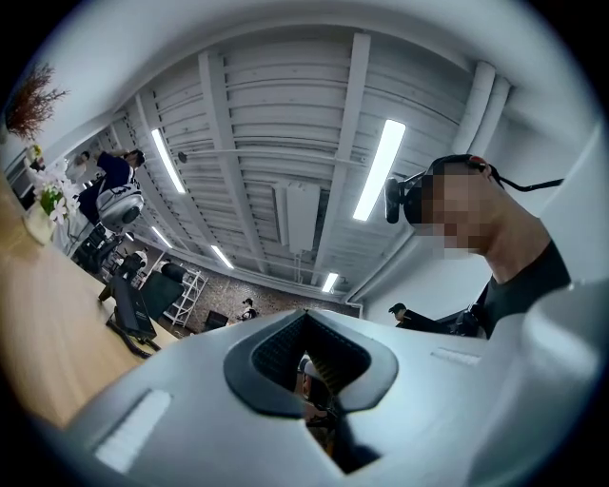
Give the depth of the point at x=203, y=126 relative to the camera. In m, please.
The depth is 1.663m.
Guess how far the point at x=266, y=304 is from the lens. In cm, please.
Maybe 418.6cm.
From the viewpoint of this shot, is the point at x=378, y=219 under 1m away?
nope
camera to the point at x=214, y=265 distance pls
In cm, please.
It's roughly 468.1cm from the lens.
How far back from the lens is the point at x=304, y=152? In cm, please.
I'd estimate 184.8cm.
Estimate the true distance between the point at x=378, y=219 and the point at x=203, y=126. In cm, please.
Approximately 339.5cm.
